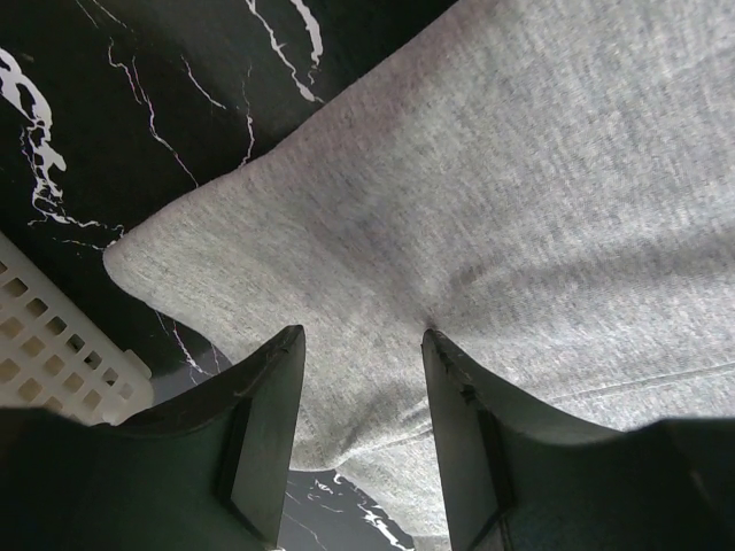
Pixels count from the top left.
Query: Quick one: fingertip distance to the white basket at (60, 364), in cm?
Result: Roughly 12.8 cm
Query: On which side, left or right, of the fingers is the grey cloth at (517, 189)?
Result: Right
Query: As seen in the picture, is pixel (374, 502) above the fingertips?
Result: No
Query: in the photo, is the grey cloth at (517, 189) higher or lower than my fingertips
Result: Higher
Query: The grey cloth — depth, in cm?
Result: Roughly 11.7 cm
